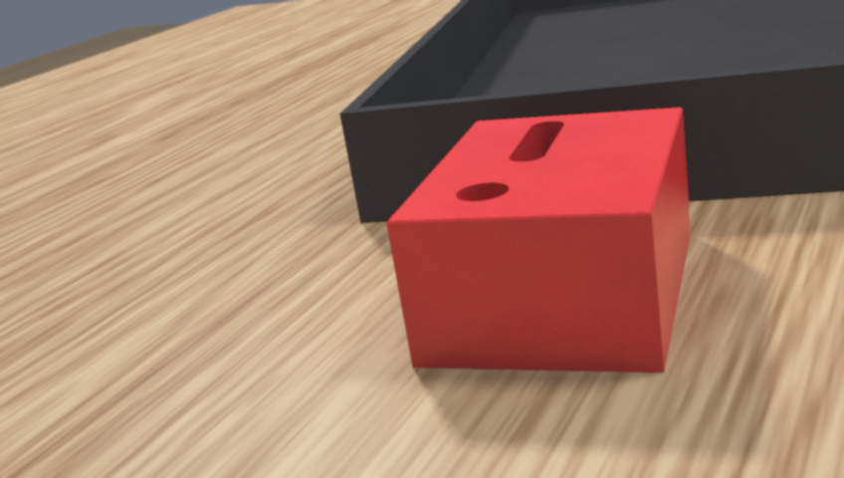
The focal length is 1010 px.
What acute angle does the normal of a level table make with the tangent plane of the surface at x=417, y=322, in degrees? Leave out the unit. 0
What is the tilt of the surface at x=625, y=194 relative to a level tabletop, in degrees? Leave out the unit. 0
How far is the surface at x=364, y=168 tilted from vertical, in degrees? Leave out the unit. 0
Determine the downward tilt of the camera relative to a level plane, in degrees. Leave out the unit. 21
